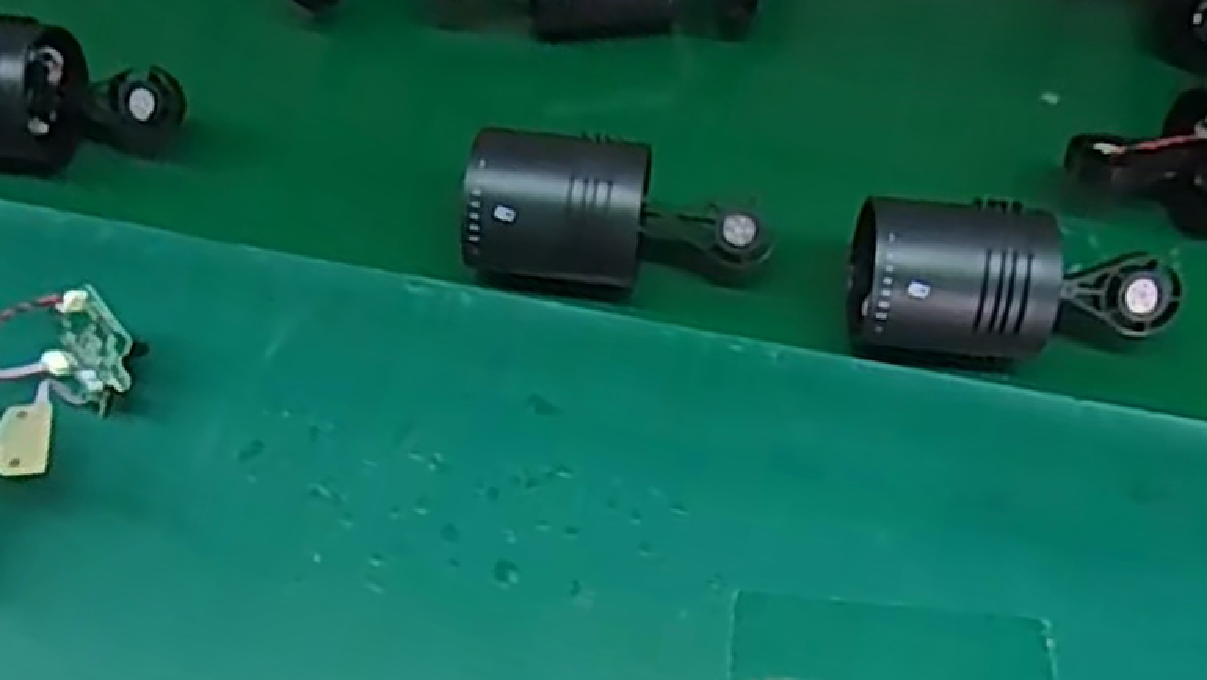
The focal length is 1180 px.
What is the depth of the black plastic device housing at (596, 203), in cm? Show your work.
Opposite edges: (461, 207), (769, 236)
Actual size: about 11.8 cm
Size in the image = sqrt((769 - 461)^2 + (236 - 207)^2) = 309 px
Distance from the camera = focal length * actual size / size in the image = 1180 * 11.8 / 309 = 45.1 cm
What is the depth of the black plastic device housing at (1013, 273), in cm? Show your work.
Opposite edges: (848, 275), (1183, 296)
Actual size: about 12.2 cm
Size in the image = sqrt((1183 - 848)^2 + (296 - 275)^2) = 336 px
Distance from the camera = focal length * actual size / size in the image = 1180 * 12.2 / 336 = 42.8 cm
